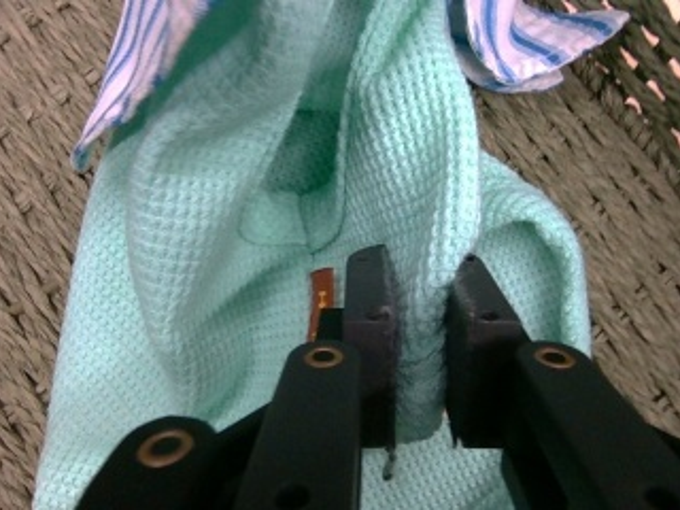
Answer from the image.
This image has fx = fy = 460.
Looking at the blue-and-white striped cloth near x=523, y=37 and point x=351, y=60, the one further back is the blue-and-white striped cloth near x=523, y=37.
